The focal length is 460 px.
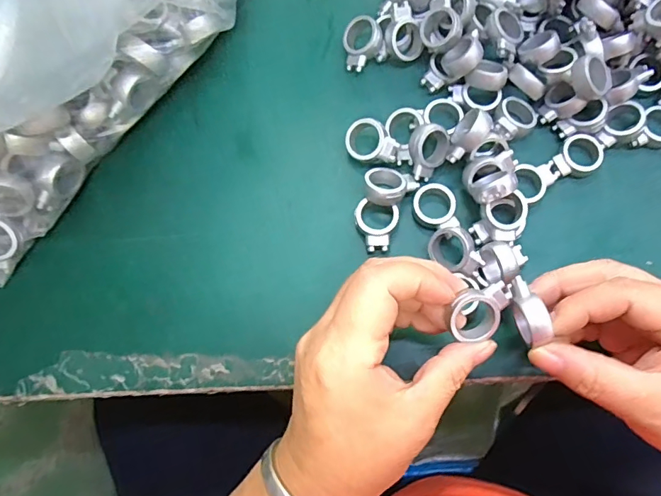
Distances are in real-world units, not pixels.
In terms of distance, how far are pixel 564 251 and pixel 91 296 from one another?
11.17 inches

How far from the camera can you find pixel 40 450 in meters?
1.011

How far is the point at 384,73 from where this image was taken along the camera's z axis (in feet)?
1.026

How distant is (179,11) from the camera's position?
279mm

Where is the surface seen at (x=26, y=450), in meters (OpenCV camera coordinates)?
(-0.590, 0.400, 1.004)

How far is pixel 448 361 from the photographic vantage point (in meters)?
0.209

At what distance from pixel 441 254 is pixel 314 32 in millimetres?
179

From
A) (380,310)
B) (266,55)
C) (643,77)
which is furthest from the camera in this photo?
(266,55)

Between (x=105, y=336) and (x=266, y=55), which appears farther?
(x=266, y=55)

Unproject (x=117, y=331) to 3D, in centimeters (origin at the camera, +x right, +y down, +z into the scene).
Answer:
(-12.0, 4.8, 28.7)

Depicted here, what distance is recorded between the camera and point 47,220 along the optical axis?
29.6cm

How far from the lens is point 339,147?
0.994 ft

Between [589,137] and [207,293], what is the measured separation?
0.255m

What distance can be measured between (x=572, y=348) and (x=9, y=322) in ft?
1.027

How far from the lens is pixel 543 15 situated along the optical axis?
0.987 ft

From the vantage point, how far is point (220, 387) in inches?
10.68

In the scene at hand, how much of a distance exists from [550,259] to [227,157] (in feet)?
0.695

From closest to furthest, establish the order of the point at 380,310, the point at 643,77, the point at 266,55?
1. the point at 380,310
2. the point at 643,77
3. the point at 266,55

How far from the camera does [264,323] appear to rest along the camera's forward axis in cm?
27.9

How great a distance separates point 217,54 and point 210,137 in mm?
60

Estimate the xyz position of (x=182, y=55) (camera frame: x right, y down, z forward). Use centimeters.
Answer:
(-8.7, -11.6, 29.8)

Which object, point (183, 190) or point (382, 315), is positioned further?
point (183, 190)

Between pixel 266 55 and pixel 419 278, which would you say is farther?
pixel 266 55
